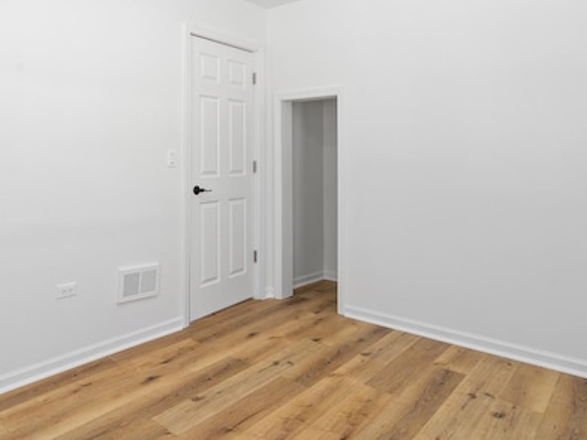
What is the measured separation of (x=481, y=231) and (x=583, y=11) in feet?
4.84

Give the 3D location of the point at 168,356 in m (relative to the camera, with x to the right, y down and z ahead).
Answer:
(-0.85, 0.92, 2.97)

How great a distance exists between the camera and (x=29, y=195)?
2.47 metres

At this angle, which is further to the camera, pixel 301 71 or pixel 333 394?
pixel 301 71

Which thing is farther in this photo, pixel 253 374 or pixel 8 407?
pixel 253 374

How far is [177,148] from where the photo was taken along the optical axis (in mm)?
3341

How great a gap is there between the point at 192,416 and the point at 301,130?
9.94 ft

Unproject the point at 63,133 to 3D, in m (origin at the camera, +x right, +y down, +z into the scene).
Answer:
(-1.45, -0.54, 2.61)

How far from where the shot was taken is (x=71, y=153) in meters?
2.65

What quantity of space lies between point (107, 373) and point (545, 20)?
352 centimetres

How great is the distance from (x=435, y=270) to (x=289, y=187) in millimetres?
1508

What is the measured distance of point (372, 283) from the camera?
12.4ft

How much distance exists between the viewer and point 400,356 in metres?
3.15

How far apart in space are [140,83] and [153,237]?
113cm

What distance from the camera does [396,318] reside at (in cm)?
367

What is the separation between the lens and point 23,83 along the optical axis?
7.85 ft

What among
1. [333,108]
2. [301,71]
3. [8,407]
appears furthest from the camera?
[333,108]

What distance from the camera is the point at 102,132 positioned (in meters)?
2.82

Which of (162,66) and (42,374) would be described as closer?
(42,374)

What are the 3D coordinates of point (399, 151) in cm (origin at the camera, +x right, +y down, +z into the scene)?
(80, -54, 354)

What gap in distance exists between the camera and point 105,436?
209 centimetres

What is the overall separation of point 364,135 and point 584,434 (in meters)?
2.29

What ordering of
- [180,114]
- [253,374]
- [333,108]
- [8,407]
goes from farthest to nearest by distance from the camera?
[333,108] → [180,114] → [253,374] → [8,407]
